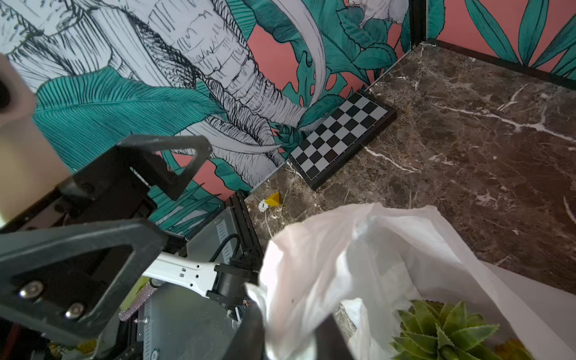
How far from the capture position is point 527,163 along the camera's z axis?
1.243 feet

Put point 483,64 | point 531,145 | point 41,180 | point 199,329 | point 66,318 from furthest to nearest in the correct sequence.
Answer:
point 199,329
point 483,64
point 531,145
point 41,180
point 66,318

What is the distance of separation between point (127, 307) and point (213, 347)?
369mm

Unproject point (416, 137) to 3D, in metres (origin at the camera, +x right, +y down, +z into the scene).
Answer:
(0.305, -0.093, 0.499)

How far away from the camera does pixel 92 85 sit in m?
0.39

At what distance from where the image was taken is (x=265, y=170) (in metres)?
0.72

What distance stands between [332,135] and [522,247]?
41.8cm

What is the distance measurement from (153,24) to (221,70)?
0.14 meters

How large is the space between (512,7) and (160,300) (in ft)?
3.82

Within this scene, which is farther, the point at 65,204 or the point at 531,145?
the point at 531,145

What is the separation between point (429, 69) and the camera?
558 millimetres

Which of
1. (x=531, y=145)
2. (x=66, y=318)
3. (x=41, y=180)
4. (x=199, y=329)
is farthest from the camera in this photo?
(x=199, y=329)

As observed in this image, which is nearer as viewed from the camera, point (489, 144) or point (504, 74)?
point (489, 144)

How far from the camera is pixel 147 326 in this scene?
2.220 ft

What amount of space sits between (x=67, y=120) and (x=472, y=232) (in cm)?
79.6

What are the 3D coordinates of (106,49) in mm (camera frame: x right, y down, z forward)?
(-323, -216, 370)

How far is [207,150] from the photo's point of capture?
0.18 metres

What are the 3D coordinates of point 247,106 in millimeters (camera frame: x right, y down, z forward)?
(-107, -181, 549)

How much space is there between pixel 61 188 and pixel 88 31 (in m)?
0.36

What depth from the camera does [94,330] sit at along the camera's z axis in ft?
0.36

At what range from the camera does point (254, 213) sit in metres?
0.65

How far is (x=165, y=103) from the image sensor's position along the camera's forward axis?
463mm

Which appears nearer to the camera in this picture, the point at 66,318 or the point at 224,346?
the point at 66,318
